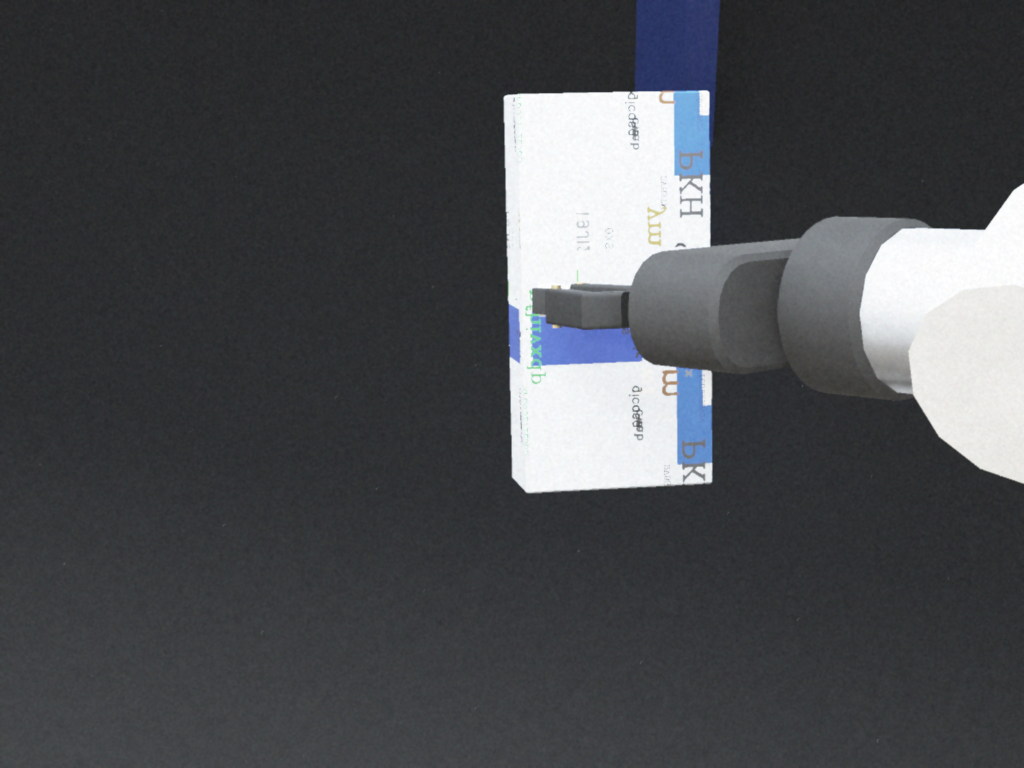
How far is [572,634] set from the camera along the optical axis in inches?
84.25

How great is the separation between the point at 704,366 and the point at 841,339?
0.056 meters

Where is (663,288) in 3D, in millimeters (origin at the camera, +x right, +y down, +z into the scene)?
(61, -39, 794)

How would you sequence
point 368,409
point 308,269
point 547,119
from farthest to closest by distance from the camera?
1. point 308,269
2. point 368,409
3. point 547,119

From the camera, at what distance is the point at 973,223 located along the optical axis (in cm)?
275.4

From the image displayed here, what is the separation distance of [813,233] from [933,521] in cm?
153.2

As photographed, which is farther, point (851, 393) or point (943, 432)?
point (851, 393)

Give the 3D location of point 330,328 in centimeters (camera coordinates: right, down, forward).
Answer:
(-23.9, -7.3, 258.9)

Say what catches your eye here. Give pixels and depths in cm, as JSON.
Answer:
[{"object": "box", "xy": [599, 228], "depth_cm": 89.3}]

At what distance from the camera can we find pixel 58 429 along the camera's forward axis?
243.5 centimetres

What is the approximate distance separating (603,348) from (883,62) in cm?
233.7

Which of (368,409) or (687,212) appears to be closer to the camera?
(687,212)

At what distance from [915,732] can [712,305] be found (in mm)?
1346

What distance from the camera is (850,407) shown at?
2438mm

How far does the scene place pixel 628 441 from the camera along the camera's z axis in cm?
90.8

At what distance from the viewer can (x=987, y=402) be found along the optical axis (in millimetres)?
722

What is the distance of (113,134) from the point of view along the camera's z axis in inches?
117.74

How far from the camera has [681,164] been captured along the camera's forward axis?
2.939 ft
